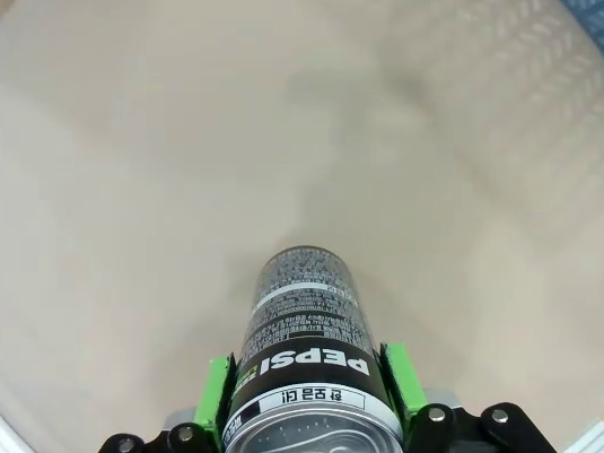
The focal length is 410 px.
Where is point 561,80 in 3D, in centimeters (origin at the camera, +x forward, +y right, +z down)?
(22.6, 17.4, -10.2)

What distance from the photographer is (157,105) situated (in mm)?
247

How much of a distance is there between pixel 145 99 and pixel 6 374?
10.94 inches

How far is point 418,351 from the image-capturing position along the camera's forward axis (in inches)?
10.20

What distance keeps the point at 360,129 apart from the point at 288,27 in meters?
0.079

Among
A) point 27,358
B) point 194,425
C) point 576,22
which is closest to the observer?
point 194,425

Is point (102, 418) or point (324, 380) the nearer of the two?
point (324, 380)

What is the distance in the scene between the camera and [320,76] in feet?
0.782

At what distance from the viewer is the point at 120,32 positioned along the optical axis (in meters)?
0.241

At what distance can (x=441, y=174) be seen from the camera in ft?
0.793

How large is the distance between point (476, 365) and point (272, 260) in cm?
16.1

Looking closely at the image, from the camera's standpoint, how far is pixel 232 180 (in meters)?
0.251

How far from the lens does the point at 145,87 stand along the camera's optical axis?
0.246 m

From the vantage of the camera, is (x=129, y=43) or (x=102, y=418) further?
(x=102, y=418)

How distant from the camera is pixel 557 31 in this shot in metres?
0.221

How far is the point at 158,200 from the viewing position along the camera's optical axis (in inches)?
10.07

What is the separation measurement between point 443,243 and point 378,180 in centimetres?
5.7

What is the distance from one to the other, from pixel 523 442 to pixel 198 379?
0.238m

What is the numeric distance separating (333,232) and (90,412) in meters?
0.251

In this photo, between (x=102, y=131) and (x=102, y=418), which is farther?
(x=102, y=418)

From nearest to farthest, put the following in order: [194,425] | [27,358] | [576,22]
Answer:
[194,425], [576,22], [27,358]

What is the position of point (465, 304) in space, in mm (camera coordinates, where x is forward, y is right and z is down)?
(252, 109, 50)

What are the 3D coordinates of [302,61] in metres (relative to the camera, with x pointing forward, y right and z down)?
(0.238, 0.000, -0.102)
